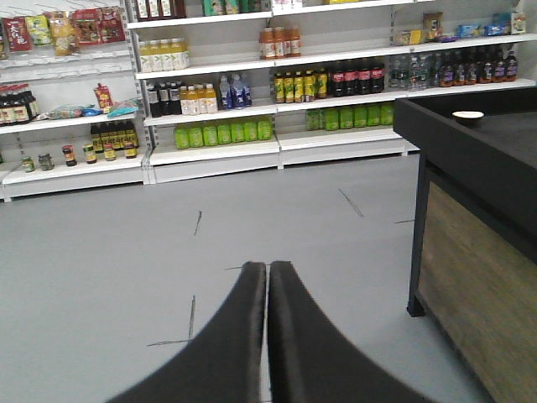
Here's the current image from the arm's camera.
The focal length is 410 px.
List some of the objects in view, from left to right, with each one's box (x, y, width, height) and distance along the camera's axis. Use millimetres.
- red snack bag: [3, 17, 28, 35], 2788 mm
- small jar: [22, 156, 12, 17], 2876 mm
- small jar: [38, 153, 17, 18], 2856 mm
- small jar: [62, 144, 15, 22], 2854 mm
- small jar: [83, 144, 14, 20], 2898 mm
- small jar: [104, 143, 12, 18], 2933 mm
- small jar: [124, 141, 14, 18], 2940 mm
- yellow bottle: [139, 41, 14, 32], 2662 mm
- green bottle: [175, 125, 15, 24], 2993 mm
- green bottle: [188, 127, 16, 21], 3004 mm
- green bottle: [203, 124, 15, 22], 2996 mm
- green bottle: [217, 123, 15, 21], 3019 mm
- green bottle: [230, 120, 15, 23], 3022 mm
- green bottle: [243, 119, 15, 22], 3032 mm
- green bottle: [258, 117, 15, 23], 3031 mm
- green bottle: [325, 107, 14, 24], 3102 mm
- green bottle: [339, 107, 15, 21], 3108 mm
- green bottle: [353, 105, 15, 23], 3112 mm
- green bottle: [368, 103, 12, 23], 3109 mm

